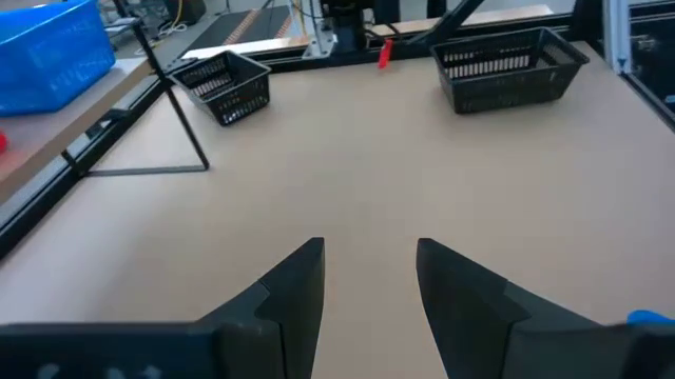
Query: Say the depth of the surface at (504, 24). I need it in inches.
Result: 22.4 inches.
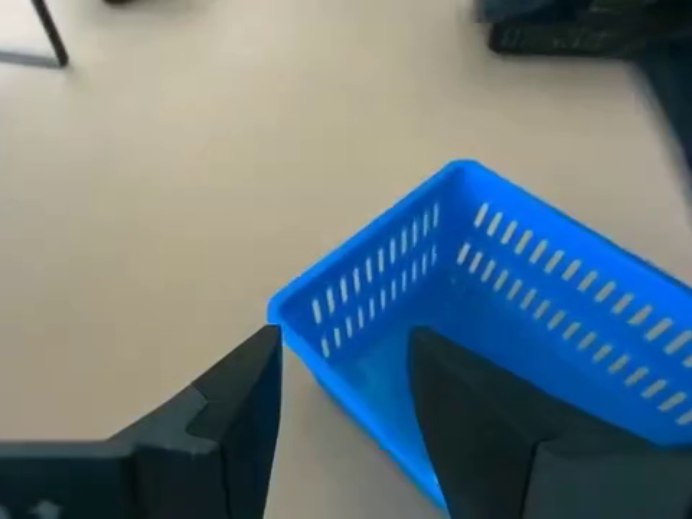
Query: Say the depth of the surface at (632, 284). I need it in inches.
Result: 6.9 inches.
